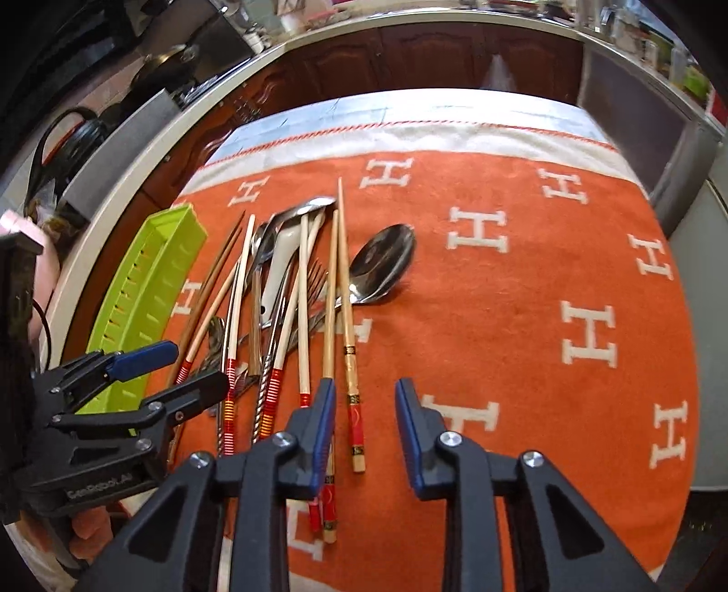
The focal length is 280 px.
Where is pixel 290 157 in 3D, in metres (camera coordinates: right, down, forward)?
(-0.097, -0.201, 0.309)

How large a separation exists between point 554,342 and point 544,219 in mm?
105

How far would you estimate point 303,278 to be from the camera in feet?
0.640

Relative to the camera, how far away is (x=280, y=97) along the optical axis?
0.712m

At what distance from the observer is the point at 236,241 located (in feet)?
0.857

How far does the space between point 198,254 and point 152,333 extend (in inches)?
4.13

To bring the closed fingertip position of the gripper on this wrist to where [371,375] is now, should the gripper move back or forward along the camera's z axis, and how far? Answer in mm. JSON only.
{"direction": "forward", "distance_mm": 40}

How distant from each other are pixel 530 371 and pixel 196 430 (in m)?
0.249

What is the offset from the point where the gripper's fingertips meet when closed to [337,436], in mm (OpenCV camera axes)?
(-18, 38, 29)

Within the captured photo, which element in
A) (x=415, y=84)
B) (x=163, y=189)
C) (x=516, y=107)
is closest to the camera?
(x=516, y=107)

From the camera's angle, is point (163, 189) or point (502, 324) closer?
point (502, 324)

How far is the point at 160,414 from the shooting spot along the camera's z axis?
95 mm

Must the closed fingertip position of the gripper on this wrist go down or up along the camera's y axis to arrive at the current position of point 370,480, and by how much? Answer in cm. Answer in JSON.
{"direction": "down", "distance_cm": 6.1}

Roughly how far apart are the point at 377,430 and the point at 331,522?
0.065 meters

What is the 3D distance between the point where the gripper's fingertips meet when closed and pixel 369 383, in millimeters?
39

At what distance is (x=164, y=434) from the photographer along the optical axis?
8.9cm

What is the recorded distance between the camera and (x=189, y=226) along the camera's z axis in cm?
25.2

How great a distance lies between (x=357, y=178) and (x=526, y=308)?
0.641 ft

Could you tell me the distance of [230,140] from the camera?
42.6 centimetres

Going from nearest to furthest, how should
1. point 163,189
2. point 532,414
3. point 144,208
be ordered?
point 532,414, point 144,208, point 163,189

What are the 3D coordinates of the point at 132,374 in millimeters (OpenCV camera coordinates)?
(-156, 41, 135)

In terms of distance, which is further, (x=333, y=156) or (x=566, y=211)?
(x=333, y=156)

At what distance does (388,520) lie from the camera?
12.8 centimetres

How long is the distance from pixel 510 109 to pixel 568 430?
15.43 inches

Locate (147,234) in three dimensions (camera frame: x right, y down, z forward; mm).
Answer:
(-299, -109, 285)

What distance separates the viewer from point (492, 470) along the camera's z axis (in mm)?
63

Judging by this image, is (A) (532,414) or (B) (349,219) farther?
(B) (349,219)
